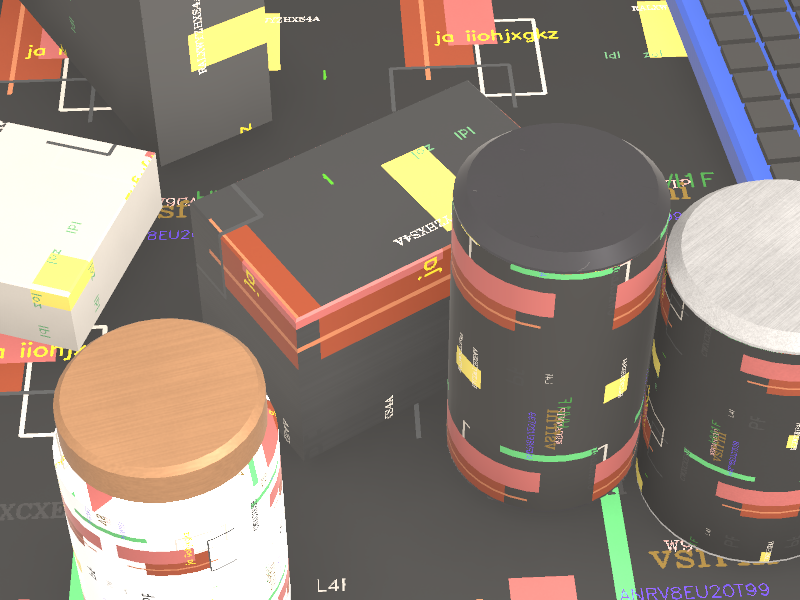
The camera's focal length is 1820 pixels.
distance camera point 214,383
a. 51.4 centimetres b. 82.3 centimetres
Answer:
a
The jar at 171,467 vs point 351,397: is the first one farther from the camera?
a. Yes b. No
Answer:
b
If I'm looking through this camera, how far away is the box at 345,266?
a. 59.7 centimetres b. 12.7 centimetres c. 27.6 centimetres
Answer:
a
distance camera the can at 552,312
a. 54.2 centimetres b. 153.2 centimetres c. 257.5 centimetres d. 91.1 centimetres
Answer:
a
Give the depth of point 444,281 relative to the camera.
a. 35.9 centimetres b. 61.4 centimetres
Answer:
b
Need the farther of point 291,147 and point 171,570 from the camera.
a. point 171,570 b. point 291,147
Answer:
b
As seen in the photo, which lies farther from the camera: point 350,512 or point 115,77?
a. point 350,512 b. point 115,77
Answer:
b
How far does the jar at 171,467 sit from the can at 552,312?
a. 4.9 centimetres b. 12.5 centimetres c. 7.8 centimetres d. 20.1 centimetres
Answer:
b
